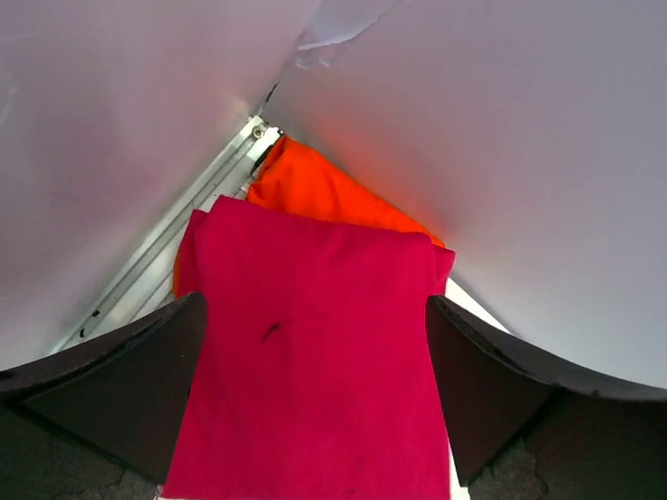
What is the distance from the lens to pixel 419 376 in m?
0.337

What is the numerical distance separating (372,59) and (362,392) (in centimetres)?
23.9

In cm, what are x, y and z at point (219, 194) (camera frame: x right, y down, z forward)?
(-9.8, -5.3, 35.8)

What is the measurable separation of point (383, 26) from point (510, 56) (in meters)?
0.074

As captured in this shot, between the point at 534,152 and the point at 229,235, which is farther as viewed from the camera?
the point at 229,235

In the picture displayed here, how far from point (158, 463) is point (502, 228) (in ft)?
0.965

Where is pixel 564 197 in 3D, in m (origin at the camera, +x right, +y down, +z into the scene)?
(0.150, -0.037, 0.262)

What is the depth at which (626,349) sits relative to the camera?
0.368 m

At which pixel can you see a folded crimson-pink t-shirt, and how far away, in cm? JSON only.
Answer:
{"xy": [313, 344], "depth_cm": 31.9}

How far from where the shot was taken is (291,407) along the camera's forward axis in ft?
0.977

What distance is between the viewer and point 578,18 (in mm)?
173

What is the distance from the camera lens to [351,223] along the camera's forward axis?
0.365m

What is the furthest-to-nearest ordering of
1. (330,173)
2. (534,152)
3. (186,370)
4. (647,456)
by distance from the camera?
(330,173) > (534,152) > (186,370) > (647,456)

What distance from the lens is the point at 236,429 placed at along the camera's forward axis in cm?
27.9

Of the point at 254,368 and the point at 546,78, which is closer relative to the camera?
the point at 546,78

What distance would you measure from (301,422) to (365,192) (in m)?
0.203

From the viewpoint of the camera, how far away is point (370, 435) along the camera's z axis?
1.019 feet

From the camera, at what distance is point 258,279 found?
318mm

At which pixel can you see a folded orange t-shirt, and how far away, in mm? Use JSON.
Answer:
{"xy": [313, 188], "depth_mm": 359}
